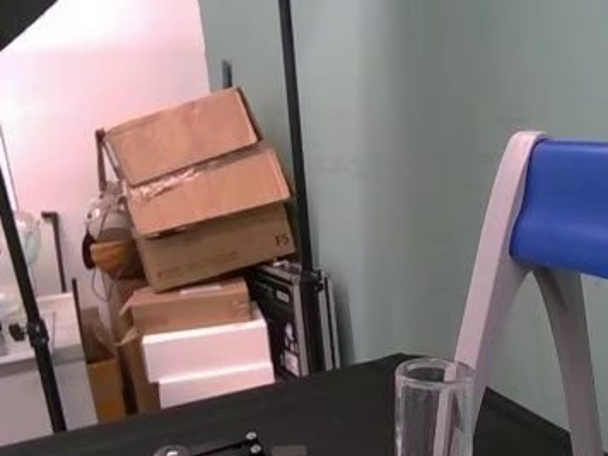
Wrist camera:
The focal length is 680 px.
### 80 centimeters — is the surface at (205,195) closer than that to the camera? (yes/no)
No.

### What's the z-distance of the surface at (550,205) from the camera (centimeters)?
Looks like 36.4 centimeters.

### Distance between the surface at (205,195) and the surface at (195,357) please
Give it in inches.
Around 16.3 inches.

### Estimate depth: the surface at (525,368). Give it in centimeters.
The depth is 106.2 centimeters.

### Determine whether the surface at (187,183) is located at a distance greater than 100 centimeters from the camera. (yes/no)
Yes.

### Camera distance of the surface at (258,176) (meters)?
1.822 meters from the camera.

